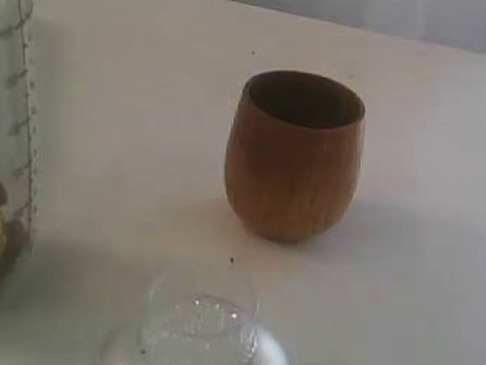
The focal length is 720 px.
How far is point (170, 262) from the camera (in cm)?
38.9
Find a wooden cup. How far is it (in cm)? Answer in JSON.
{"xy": [295, 139], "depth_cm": 36.5}
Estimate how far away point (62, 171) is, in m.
0.44
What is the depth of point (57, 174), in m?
0.44
